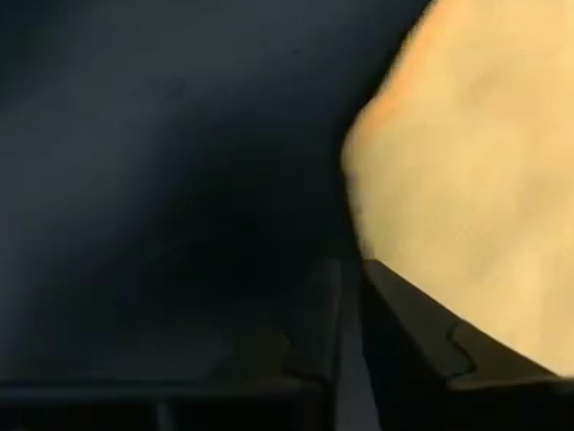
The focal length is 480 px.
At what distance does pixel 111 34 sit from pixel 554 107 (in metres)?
0.12

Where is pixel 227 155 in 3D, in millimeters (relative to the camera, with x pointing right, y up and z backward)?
(-16, 16, -128)

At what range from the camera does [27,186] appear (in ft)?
0.40

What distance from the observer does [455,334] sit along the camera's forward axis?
69 millimetres

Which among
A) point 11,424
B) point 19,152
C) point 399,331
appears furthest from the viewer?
point 19,152

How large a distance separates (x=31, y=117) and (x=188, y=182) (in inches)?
1.61

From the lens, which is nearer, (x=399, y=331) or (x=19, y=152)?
(x=399, y=331)

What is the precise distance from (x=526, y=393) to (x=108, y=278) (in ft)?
0.36

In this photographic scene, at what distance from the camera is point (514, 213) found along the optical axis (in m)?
0.13

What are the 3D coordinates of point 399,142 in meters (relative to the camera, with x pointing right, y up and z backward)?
(0.030, 0.019, -0.125)

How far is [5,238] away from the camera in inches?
4.76

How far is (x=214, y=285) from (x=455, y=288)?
0.07 meters

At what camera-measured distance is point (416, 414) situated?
0.226 ft

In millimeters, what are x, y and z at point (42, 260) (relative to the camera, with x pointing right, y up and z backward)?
(-62, -11, -123)

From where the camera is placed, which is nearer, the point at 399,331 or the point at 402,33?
the point at 399,331

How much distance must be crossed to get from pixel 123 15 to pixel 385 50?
0.07 metres

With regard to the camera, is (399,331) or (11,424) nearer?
(11,424)

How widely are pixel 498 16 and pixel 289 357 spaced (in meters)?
0.12

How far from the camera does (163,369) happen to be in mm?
130

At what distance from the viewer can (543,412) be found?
3.8cm

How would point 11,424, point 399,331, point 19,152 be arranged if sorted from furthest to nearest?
1. point 19,152
2. point 399,331
3. point 11,424

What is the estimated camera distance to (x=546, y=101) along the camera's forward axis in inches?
5.31

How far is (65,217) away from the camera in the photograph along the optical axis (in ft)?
0.40
